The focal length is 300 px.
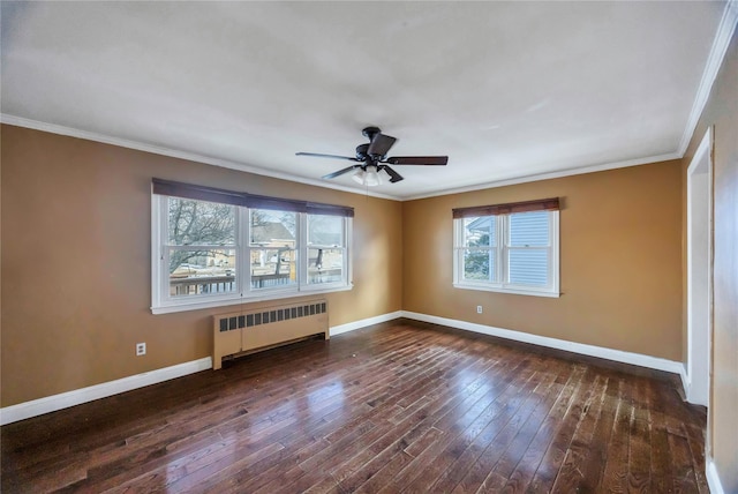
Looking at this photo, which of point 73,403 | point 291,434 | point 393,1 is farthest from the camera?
point 73,403

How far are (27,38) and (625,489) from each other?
4161mm

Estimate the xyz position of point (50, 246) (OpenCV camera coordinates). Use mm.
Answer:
(-2821, -5, 2646)

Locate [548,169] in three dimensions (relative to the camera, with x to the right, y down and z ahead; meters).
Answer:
(2.42, -1.05, 4.04)

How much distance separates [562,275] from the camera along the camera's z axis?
4.18 m

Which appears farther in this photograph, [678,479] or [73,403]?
[73,403]

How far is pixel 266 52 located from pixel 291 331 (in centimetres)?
347

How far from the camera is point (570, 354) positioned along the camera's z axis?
13.1 ft

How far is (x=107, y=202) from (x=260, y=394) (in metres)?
2.40

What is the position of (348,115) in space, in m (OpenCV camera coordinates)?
(-0.16, -1.06, 2.42)

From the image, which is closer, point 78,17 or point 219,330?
point 78,17

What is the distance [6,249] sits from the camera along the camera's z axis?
2.46m

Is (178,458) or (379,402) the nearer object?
(178,458)

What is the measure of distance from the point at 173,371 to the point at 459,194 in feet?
15.8

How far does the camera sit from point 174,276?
3391mm

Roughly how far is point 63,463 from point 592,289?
5427 millimetres

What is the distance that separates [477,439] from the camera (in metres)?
2.26

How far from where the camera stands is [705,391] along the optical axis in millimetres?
2670

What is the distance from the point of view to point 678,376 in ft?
10.8

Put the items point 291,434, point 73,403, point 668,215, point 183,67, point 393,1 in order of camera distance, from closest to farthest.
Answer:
point 393,1
point 183,67
point 291,434
point 73,403
point 668,215

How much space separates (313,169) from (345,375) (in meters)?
2.61

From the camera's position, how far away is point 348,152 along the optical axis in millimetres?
3340

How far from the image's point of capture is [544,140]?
2971 mm
